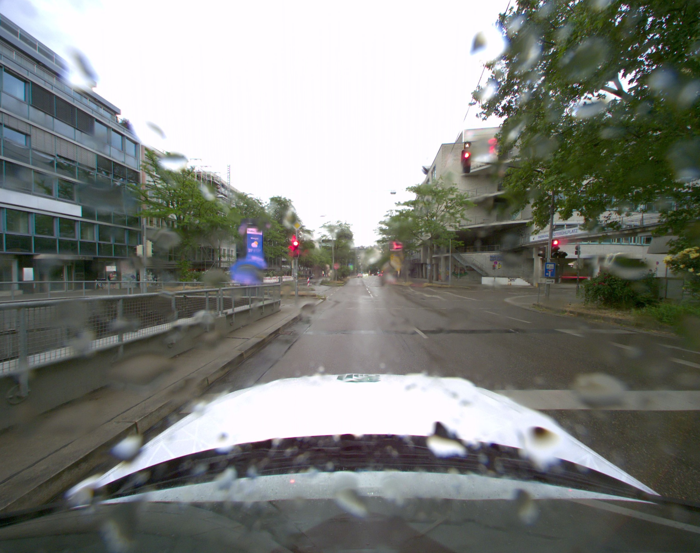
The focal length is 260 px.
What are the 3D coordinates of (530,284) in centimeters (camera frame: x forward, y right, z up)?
(3391, 2275, -118)

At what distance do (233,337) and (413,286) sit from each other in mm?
30474

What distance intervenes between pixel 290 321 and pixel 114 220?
2784cm

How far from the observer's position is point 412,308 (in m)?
12.5

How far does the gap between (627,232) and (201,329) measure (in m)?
26.6

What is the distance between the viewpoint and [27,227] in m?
19.0

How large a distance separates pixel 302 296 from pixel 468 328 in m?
11.6

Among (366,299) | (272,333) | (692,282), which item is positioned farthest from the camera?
(366,299)

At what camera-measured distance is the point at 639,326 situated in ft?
24.8

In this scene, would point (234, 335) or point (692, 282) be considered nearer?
point (234, 335)

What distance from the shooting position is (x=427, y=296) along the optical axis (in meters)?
19.8

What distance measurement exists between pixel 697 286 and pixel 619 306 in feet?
10.1

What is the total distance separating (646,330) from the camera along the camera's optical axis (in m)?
6.98

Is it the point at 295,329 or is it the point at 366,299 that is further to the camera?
the point at 366,299

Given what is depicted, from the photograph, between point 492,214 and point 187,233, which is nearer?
point 187,233

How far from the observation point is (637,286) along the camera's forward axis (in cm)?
925

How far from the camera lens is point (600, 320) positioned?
8.56 metres

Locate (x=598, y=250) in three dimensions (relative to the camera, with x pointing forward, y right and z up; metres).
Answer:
(32.88, 30.56, 2.98)

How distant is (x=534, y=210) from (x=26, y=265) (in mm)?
33898

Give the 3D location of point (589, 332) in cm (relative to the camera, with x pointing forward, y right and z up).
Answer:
(687, 615, -148)

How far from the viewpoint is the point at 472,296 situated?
769 inches

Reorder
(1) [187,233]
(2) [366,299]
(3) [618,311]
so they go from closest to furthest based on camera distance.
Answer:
1. (3) [618,311]
2. (2) [366,299]
3. (1) [187,233]

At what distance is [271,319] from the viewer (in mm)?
8514
